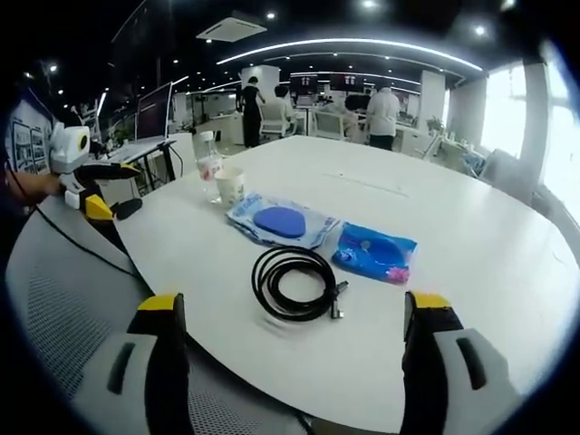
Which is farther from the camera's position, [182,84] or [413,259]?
[182,84]

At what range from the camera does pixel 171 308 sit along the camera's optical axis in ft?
0.245

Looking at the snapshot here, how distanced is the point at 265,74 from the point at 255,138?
2.214 m

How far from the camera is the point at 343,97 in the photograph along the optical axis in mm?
2844

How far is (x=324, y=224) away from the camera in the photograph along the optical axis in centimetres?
36.2

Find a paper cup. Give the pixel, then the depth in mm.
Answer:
(230, 188), 408 mm

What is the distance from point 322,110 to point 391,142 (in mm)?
1133

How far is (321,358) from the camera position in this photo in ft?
0.558

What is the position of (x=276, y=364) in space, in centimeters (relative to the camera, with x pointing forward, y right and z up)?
(16.4, -1.8, -16.8)

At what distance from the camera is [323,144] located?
3.314ft

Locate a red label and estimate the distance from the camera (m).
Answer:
(208, 166), 0.411 m

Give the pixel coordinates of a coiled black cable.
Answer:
[295,283]

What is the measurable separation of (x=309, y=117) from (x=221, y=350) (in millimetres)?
3872

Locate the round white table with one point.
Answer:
[472,235]

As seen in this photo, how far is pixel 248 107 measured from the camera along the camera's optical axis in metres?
3.222

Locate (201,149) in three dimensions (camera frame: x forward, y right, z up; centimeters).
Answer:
(40.2, -21.9, 15.5)

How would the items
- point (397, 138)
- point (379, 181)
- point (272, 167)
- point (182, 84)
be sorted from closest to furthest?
point (379, 181)
point (272, 167)
point (397, 138)
point (182, 84)

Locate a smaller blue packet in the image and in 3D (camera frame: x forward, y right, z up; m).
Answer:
(373, 255), at (0.287, 0.131, -0.067)

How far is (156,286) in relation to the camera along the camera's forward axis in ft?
0.782

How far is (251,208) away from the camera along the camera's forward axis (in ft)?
1.369

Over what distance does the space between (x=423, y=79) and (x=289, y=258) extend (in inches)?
243.10
